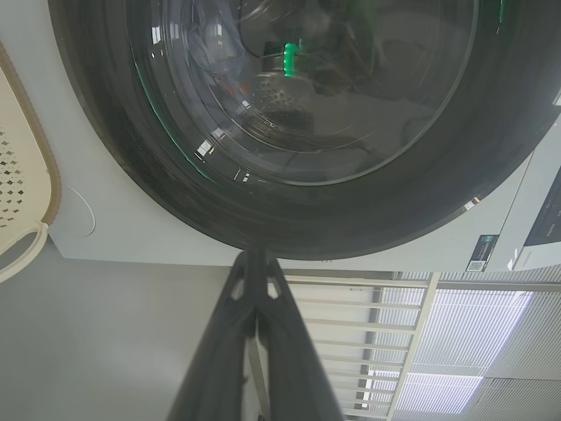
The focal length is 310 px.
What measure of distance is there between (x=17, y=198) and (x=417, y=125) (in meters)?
0.489

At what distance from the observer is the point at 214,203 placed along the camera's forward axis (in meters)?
0.370

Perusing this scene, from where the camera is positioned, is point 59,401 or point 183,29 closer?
point 183,29

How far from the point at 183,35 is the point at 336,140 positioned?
21.0 cm

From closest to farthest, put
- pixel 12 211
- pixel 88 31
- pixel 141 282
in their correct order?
pixel 88 31
pixel 12 211
pixel 141 282

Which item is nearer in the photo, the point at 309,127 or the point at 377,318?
the point at 309,127

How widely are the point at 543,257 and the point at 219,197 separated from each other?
41.7 cm

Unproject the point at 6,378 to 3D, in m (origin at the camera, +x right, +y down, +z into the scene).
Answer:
(-0.397, 0.245, 0.413)

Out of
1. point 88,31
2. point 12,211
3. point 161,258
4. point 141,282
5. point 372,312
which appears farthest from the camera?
point 372,312

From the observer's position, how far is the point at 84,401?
55.9cm

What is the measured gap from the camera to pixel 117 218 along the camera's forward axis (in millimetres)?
439

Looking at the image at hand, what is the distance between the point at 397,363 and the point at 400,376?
73 millimetres

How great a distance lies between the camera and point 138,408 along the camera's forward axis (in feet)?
2.394

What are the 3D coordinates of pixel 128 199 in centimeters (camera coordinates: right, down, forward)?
(-21.4, -1.5, 41.8)

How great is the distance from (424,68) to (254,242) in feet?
0.878

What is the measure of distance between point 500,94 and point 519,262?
0.236m

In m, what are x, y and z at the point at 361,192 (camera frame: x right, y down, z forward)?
(0.093, -0.021, 0.359)

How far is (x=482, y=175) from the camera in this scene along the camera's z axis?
0.313 metres

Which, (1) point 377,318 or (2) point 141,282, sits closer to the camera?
(2) point 141,282

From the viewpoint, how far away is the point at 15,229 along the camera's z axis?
34.6 cm

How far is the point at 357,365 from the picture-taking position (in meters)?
1.662

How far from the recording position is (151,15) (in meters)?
0.286

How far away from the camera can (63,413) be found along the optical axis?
0.511 m
